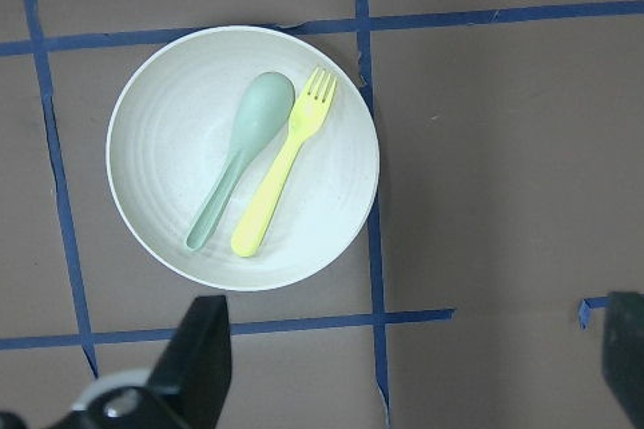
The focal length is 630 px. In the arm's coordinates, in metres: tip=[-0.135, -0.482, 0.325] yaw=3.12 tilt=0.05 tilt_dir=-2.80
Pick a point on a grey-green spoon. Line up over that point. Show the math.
Grey-green spoon: at (266, 106)
Spot straight below the gripper: (376, 133)
Gap right in the picture ≈ -0.080 m
Gap up in the picture ≈ 0.021 m
Picture right, in the arm's axes = (cos(yaw), sin(yaw)) = (cos(3.12), sin(3.12)) = (-1.000, 0.022)
Picture up, in the arm's axes = (-sin(yaw), cos(yaw)) = (-0.022, -1.000)
Move = gap right * picture right + gap up * picture up = -0.080 * (-1.000, 0.022) + 0.021 * (-0.022, -1.000) = (0.080, -0.023) m
New position = tip + move = (-0.135, -0.482) + (0.080, -0.023) = (-0.055, -0.505) m
Distance to move = sqrt(0.080^2 + (-0.023)^2) = 0.083 m
Already lined up (within 0.02 m)? 0.083 >= 0.02, so no
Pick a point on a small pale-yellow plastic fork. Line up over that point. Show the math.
Small pale-yellow plastic fork: at (313, 103)
Spot straight below the gripper: (376, 133)
Gap right in the picture ≈ -0.045 m
Gap up in the picture ≈ 0.022 m
Picture right, in the arm's axes = (cos(yaw), sin(yaw)) = (cos(3.12), sin(3.12)) = (-1.000, 0.022)
Picture up, in the arm's axes = (-sin(yaw), cos(yaw)) = (-0.022, -1.000)
Move = gap right * picture right + gap up * picture up = -0.045 * (-1.000, 0.022) + 0.022 * (-0.022, -1.000) = (0.045, -0.023) m
New position = tip + move = (-0.135, -0.482) + (0.045, -0.023) = (-0.090, -0.505) m
Distance to move = sqrt(0.045^2 + (-0.023)^2) = 0.051 m
Already lined up (within 0.02 m)? 0.051 >= 0.02, so no
